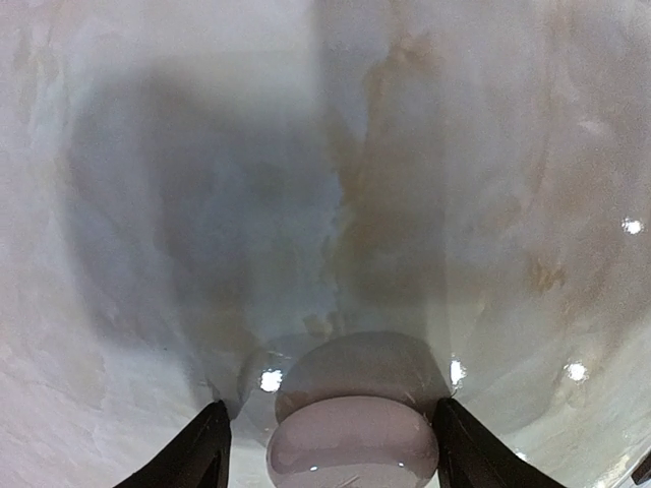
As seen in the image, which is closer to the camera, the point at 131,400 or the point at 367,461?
the point at 367,461

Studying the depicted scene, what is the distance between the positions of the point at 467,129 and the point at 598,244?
5.0 centimetres

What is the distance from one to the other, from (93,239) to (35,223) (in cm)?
2.1

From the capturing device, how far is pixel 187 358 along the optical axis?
8.5 cm

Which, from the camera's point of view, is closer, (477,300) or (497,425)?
(477,300)

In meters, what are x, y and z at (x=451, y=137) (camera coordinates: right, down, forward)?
(0.024, -0.021, 0.063)

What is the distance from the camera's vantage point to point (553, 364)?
0.087m

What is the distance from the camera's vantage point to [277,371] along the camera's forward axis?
0.283 ft

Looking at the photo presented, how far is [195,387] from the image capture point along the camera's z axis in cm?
9.0

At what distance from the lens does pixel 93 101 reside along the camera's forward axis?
0.193 ft

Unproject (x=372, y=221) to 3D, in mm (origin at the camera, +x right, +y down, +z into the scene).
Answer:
(9, -4, 70)

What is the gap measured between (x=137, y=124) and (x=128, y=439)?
11.6cm

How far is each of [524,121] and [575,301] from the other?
0.173 ft

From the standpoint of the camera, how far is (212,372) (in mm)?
87

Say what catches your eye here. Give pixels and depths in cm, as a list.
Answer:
- white charging case (351, 432): 7.1 cm

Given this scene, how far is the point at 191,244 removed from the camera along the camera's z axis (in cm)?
7.2

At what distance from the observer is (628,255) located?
7.3cm
